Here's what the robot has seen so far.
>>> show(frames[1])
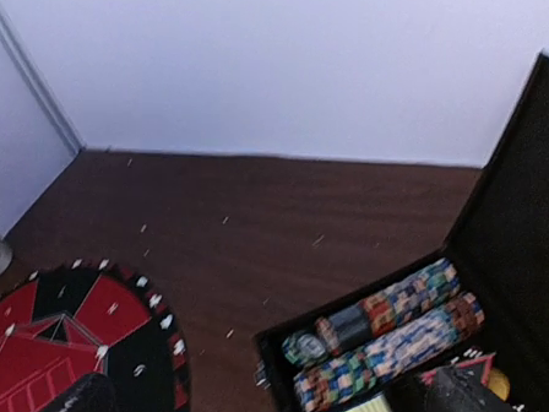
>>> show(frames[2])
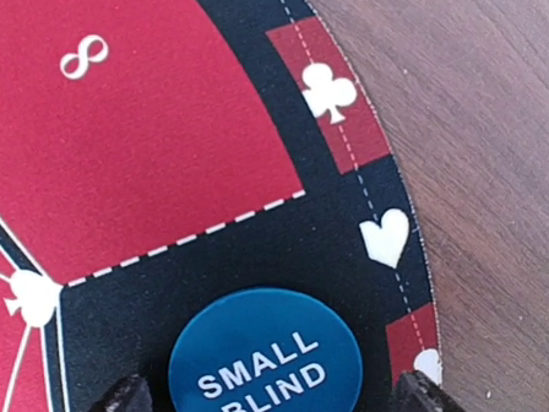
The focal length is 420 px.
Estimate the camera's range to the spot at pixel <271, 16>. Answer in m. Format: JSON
{"result_m": 0.102}
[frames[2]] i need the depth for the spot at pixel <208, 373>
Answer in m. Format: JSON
{"result_m": 0.098}
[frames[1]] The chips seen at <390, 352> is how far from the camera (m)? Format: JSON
{"result_m": 0.313}
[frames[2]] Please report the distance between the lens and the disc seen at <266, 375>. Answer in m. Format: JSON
{"result_m": 0.099}
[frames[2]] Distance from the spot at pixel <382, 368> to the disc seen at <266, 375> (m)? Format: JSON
{"result_m": 0.032}
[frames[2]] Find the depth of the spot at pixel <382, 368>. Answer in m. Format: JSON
{"result_m": 0.105}
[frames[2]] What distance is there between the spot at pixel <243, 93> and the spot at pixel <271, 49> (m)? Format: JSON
{"result_m": 0.014}
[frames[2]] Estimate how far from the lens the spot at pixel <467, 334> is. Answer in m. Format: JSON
{"result_m": 0.111}
